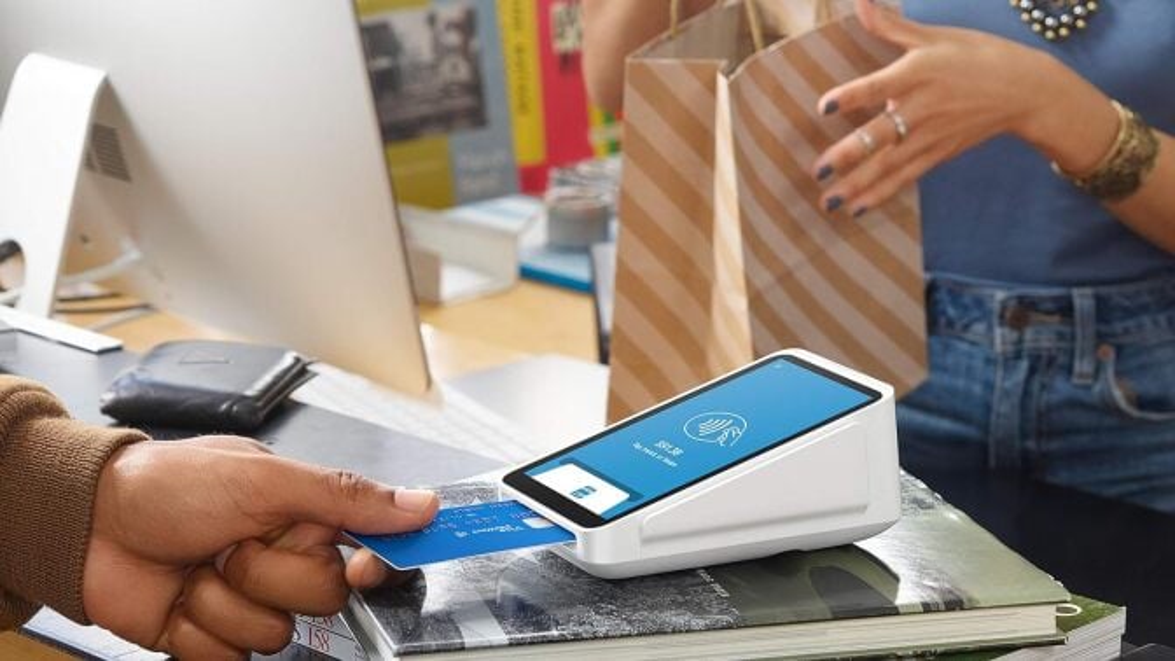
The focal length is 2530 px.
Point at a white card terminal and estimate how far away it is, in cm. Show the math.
Location: (726, 473)
Opposite edges: (506, 494), (894, 434)
Size in pixels = √((894 - 506)² + (494 - 434)²) = 393 px
Real size ≈ 15.1 cm
Depth = focal length × real size / size in pixels = 2530 × 15.1 / 393 = 97.2 cm
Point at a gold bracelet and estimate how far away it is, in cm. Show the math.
Location: (1121, 160)
Opposite edges: (1091, 194), (1149, 126)
Size in pixels = √((1149 - 1091)² + (194 - 126)²) = 89 px
Real size ≈ 4.9 cm
Depth = focal length × real size / size in pixels = 2530 × 4.9 / 89 = 139.3 cm
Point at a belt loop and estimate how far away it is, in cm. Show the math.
Location: (1084, 334)
Opposite edges: (1084, 287), (1084, 383)
Size in pixels = 383 - 287 = 96 px
Real size ≈ 5.4 cm
Depth = focal length × real size / size in pixels = 2530 × 5.4 / 96 = 142.3 cm
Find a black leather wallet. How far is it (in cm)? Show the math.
Location: (205, 385)
Opposite edges: (102, 397), (313, 373)
Size in pixels = √((313 - 102)² + (397 - 373)²) = 212 px
Real size ≈ 10.4 cm
Depth = focal length × real size / size in pixels = 2530 × 10.4 / 212 = 124.1 cm
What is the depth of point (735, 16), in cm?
133.4
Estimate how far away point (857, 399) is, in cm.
97.8
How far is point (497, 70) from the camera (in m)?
2.053
